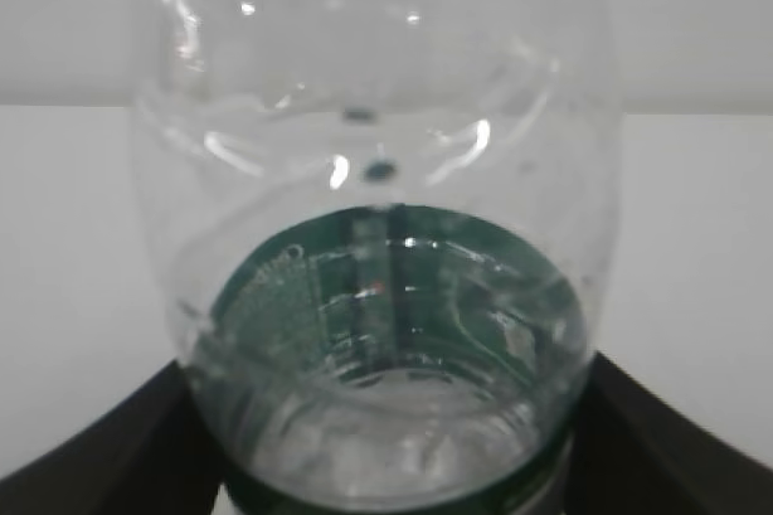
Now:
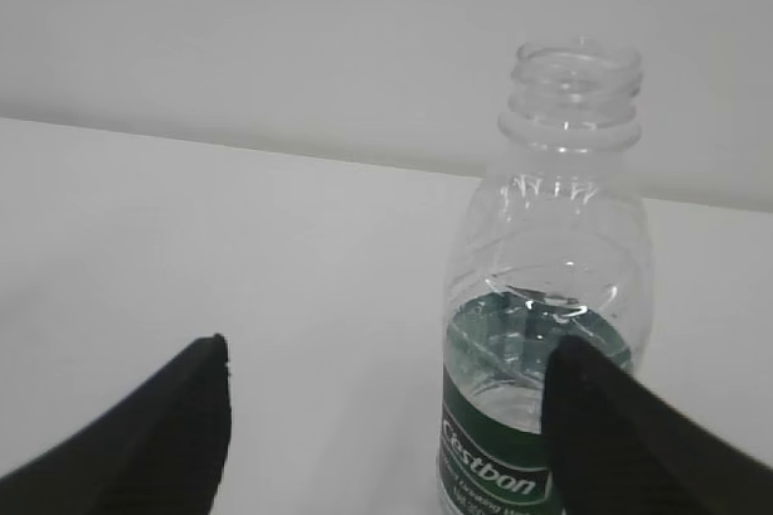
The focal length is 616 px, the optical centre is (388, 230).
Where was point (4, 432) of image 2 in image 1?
out of view
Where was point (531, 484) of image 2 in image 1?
out of view
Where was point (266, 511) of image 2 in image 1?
out of view
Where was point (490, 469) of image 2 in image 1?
out of view
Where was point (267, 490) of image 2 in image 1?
out of view
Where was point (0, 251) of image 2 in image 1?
out of view
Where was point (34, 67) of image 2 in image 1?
out of view
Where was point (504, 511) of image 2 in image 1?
out of view
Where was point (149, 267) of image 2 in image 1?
out of view
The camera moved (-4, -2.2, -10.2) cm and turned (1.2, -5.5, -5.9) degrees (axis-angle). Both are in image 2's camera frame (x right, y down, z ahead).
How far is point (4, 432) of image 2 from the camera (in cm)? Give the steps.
In image 1: out of view, so can't triangulate
Estimated depth ≈ 27.9 cm
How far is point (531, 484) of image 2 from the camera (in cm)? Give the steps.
In image 1: out of view, so can't triangulate
Estimated depth ≈ 18.2 cm
